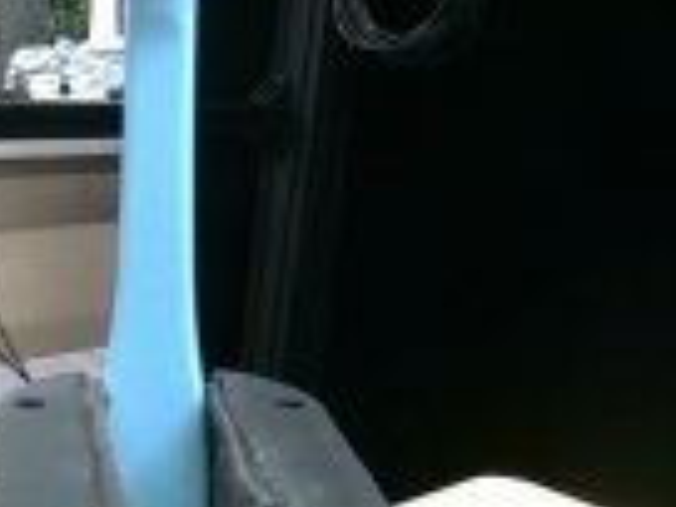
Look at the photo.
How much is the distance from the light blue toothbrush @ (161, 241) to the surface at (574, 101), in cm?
122.4 centimeters
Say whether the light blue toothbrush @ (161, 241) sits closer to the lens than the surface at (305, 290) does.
Yes
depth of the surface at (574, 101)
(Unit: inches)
50.7 inches
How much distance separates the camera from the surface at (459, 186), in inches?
54.1 inches
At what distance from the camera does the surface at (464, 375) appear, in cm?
139.1 centimeters
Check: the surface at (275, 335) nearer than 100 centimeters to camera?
No
